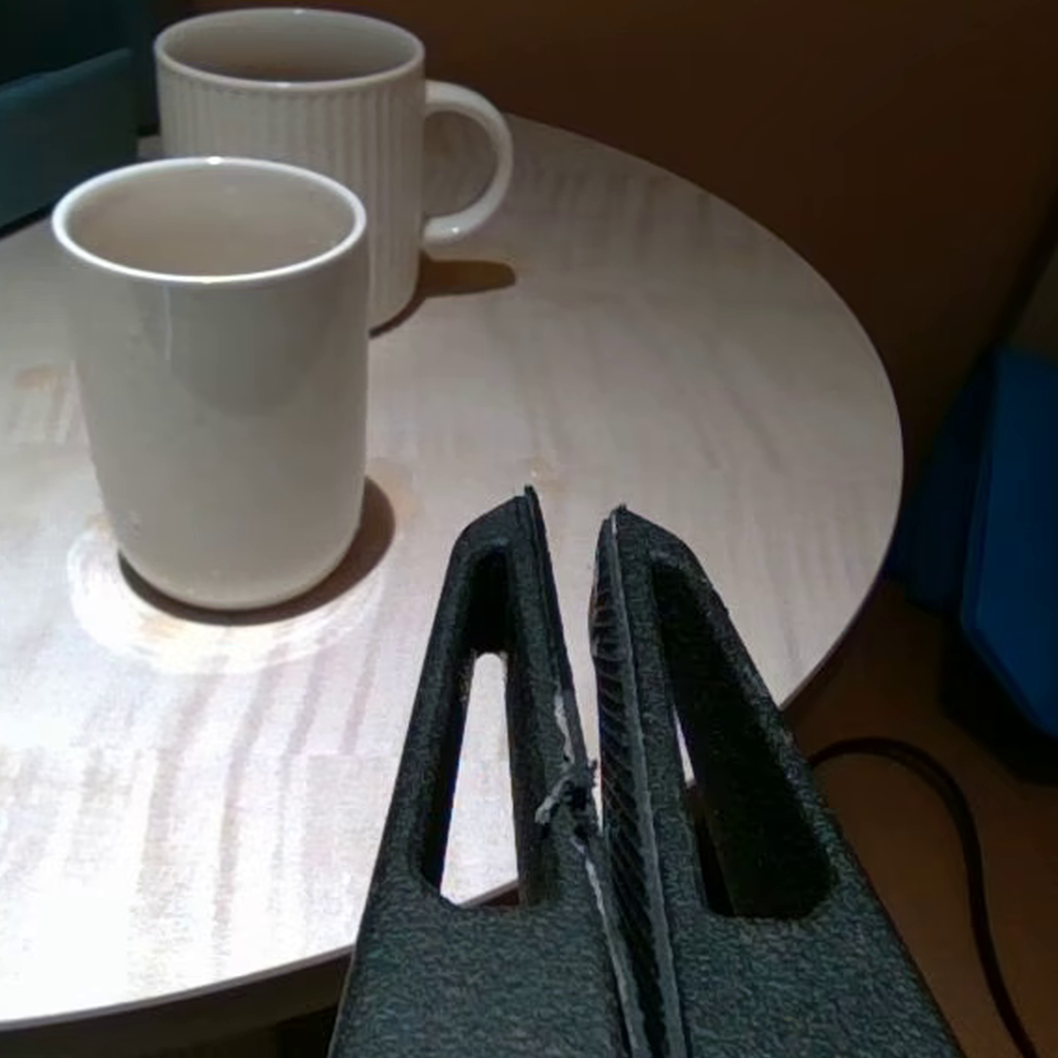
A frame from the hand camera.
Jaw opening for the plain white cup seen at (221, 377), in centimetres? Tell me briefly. The plain white cup seen at (221, 377) measures 6.8 cm across.
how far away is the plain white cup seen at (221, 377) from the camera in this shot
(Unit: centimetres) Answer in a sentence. The range from the camera to the plain white cup seen at (221, 377) is 26.6 cm.
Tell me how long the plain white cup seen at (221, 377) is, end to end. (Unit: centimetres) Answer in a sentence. Tip to tip, the plain white cup seen at (221, 377) measures about 11.5 cm.
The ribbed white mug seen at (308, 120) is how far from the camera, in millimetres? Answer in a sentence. The ribbed white mug seen at (308, 120) has a depth from the camera of 386 mm.
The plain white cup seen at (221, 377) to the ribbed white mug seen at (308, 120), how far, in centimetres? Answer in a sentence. Going straight from the plain white cup seen at (221, 377) to the ribbed white mug seen at (308, 120) covers 15.9 cm.
